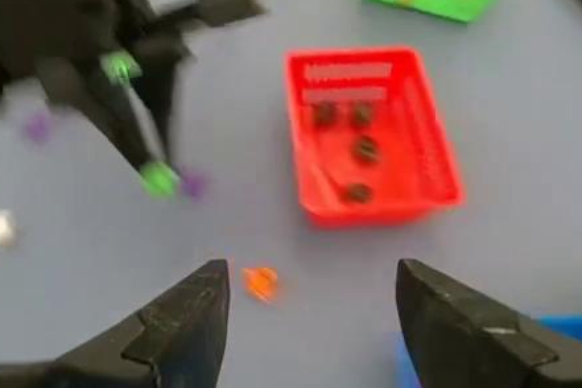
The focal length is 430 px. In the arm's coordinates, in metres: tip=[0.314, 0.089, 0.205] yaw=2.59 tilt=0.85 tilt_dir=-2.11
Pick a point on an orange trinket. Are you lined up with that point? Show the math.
Orange trinket: pixel (260, 283)
Spot straight below the gripper: (291, 381)
Gap right in the image ≈ -0.022 m
Gap up in the image ≈ 0.069 m
Image right, in the arm's axes = (cos(yaw), sin(yaw)) = (cos(2.59), sin(2.59)) = (-0.852, 0.524)
Image up, in the arm's axes = (-sin(yaw), cos(yaw)) = (-0.524, -0.852)
Move = gap right · image right + gap up · image up = -0.022 · (-0.852, 0.524) + 0.069 · (-0.524, -0.852) = (-0.017, -0.070) m
Goal = tip + move = (0.314, 0.089) + (-0.017, -0.070) = (0.297, 0.019) m
Length of the move = √((-0.017)² + (-0.070)²) = 0.072 m
Lined up (within 0.02 m)? 0.072 ≥ 0.02, so no
